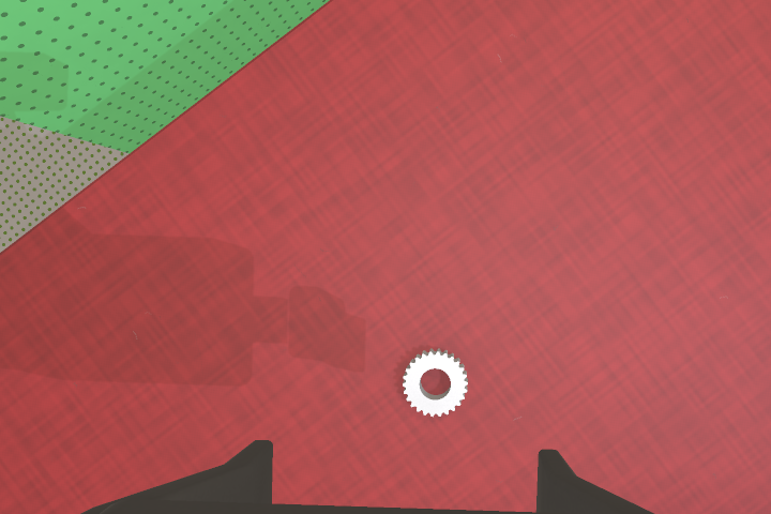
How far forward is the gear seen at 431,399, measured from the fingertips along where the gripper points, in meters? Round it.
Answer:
0.11 meters from the fingertips.
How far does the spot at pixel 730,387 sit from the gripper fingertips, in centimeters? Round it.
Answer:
Distance is 18 centimeters.
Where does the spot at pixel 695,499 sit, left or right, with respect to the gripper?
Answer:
That's right.
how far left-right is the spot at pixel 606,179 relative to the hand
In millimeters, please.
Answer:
Should be 84 millimeters to the right.
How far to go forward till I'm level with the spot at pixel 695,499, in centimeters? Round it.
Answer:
12 centimeters.
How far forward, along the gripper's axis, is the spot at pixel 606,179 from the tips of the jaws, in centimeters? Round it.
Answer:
It's 12 centimeters.
